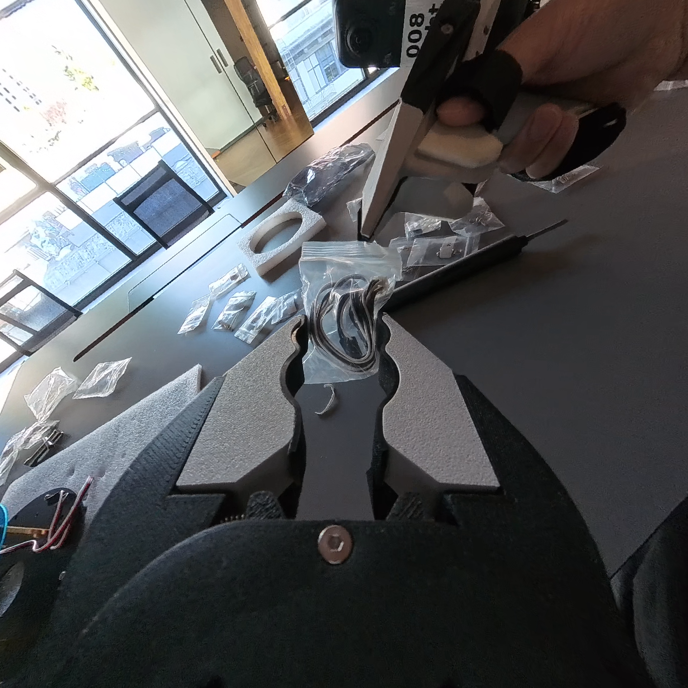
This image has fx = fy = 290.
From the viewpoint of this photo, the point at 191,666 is 3.8 cm away.
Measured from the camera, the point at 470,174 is 15.2 cm away.
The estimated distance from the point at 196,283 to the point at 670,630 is 54.8 cm.
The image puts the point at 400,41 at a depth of 19.8 cm.
